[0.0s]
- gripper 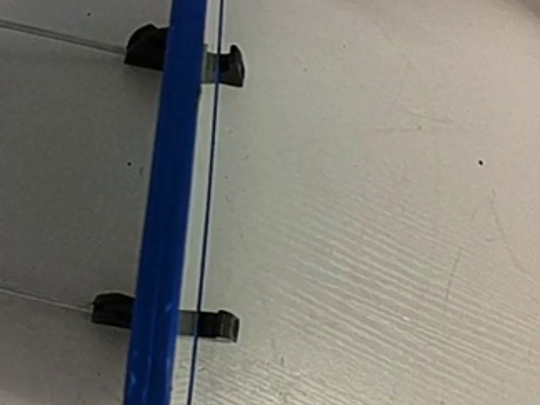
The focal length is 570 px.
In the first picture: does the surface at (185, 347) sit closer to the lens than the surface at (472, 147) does yes
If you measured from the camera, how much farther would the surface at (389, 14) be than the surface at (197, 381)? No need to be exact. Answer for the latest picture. Roughly 143 mm.
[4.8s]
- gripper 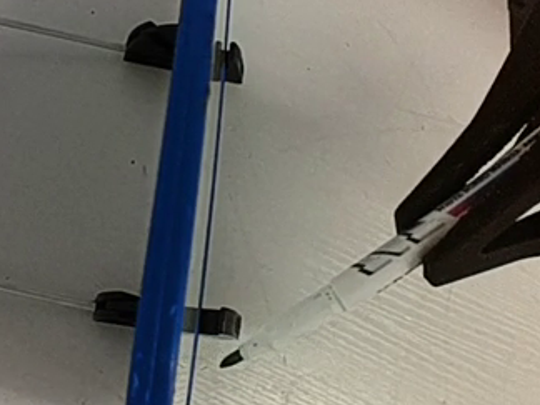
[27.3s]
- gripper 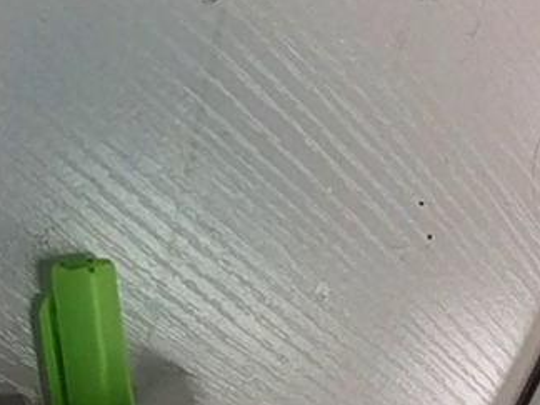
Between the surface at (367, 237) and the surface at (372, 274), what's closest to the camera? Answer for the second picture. Going with the surface at (372, 274).
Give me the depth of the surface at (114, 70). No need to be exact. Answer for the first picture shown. 330 mm from the camera.
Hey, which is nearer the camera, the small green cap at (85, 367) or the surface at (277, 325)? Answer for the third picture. Going with the small green cap at (85, 367).
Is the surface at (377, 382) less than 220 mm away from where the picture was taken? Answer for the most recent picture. yes
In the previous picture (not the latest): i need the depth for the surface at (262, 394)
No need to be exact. The camera is 292 mm from the surface at (262, 394).
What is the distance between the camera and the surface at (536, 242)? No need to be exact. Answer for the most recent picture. The surface at (536, 242) sits about 169 mm away.
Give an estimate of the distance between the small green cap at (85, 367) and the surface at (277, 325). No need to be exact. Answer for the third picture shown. Just about 44 mm.
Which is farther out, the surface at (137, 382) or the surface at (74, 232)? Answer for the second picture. I think the surface at (74, 232).
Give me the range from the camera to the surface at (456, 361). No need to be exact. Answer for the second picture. That's 338 mm.
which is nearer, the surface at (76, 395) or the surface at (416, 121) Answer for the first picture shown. The nearer one is the surface at (76, 395).
